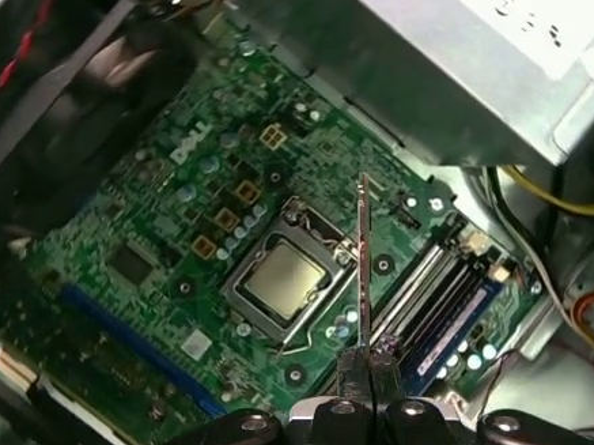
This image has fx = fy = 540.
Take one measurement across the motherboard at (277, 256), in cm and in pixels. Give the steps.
Physical size ≈ 18.5 cm
Edges: (93, 414), (397, 155)
Size in pixels = sqrt((397 - 93)^2 + (414 - 155)^2) = 399 px
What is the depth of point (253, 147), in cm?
28.8
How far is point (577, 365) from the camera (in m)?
0.315
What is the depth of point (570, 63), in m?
0.154
